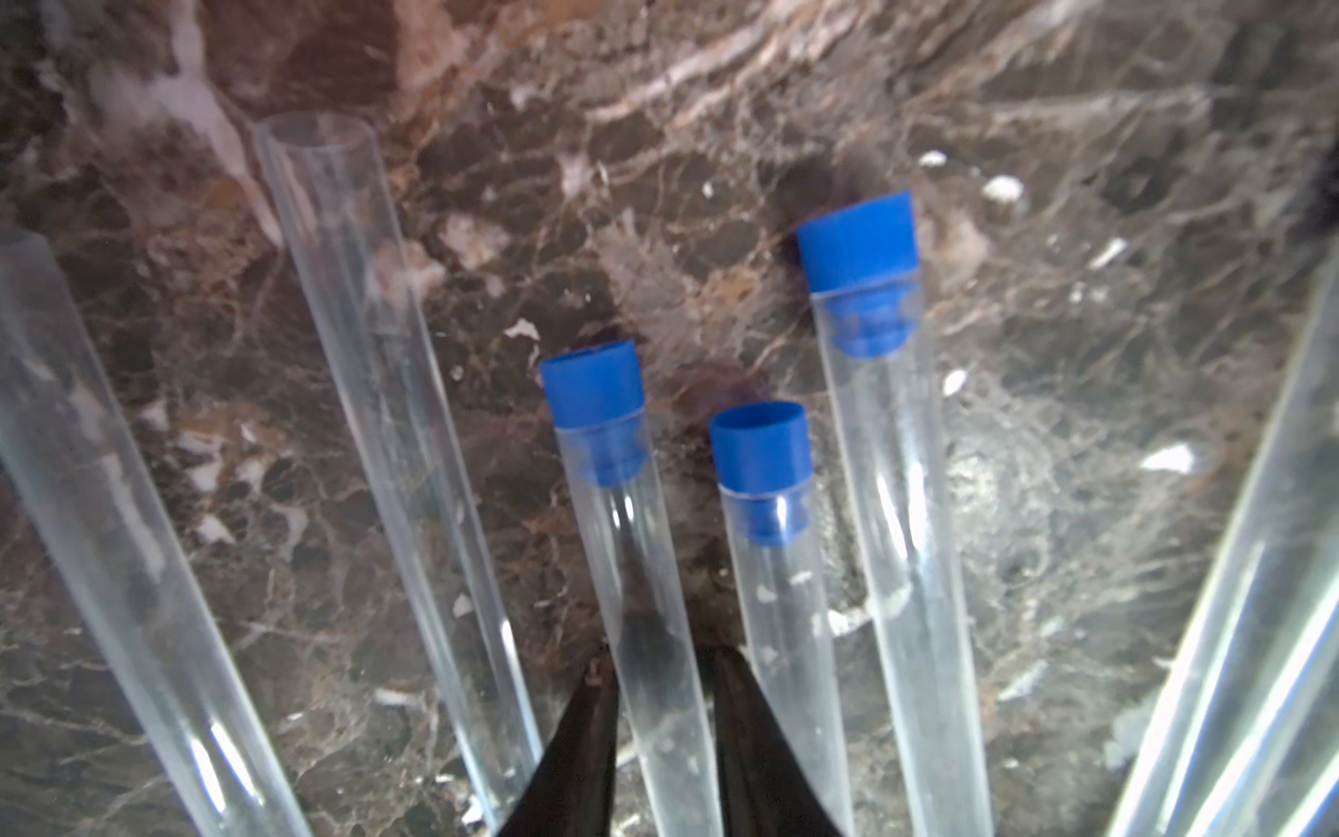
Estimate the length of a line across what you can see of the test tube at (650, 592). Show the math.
Real size ≈ 1.6 cm
Edge pixels: (600, 605), (680, 586)
Size in the image = √((680 − 600)² + (605 − 586)²) = 82 px
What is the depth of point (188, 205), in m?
0.080
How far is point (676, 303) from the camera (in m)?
0.079
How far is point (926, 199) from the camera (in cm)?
7.4
